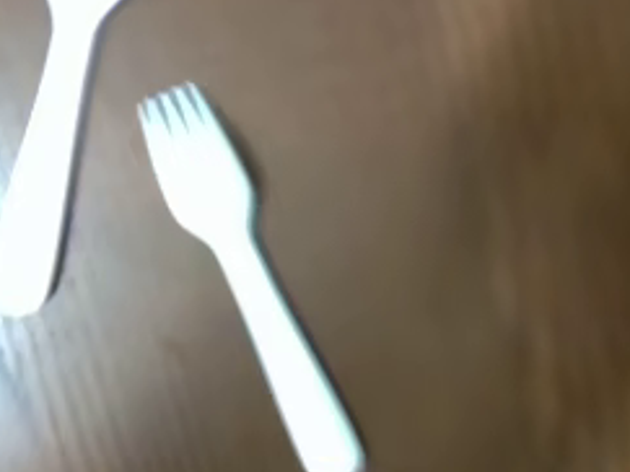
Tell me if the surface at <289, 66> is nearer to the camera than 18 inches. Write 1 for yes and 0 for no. 1
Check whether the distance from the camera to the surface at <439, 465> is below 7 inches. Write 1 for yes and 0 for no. 0
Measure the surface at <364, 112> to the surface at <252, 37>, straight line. 1.8 inches.
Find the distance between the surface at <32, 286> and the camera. 11.8 inches.
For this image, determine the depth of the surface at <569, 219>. 12.4 inches.
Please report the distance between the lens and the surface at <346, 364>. 12.5 inches.
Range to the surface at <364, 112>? 11.8 inches.
